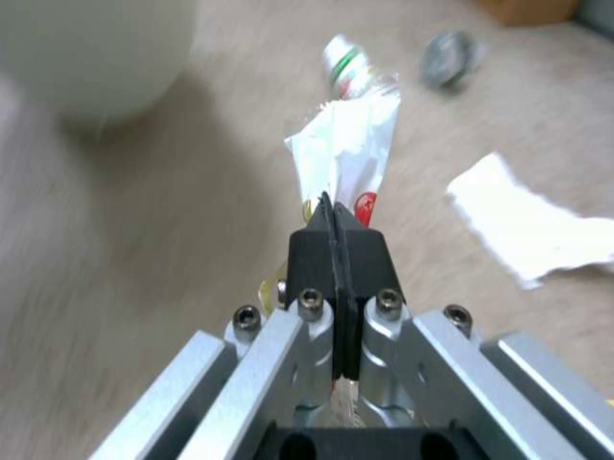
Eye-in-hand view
Q: Quick sanity check: the point at (368, 305) more than 20 cm out from the camera?
A: No
Q: Range to the point at (132, 354) in cm? Number only.
A: 23.4
Q: For this image, determine the depth of the point at (261, 84). [cm] Number only.
A: 44.1
Q: How far is the point at (68, 166) beyond the point at (73, 308) as seen from the camera in cm? Number only.
A: 6.9
Q: Say which is more distant from the camera: the point at (203, 225) or the point at (586, 75).
A: point at (586, 75)
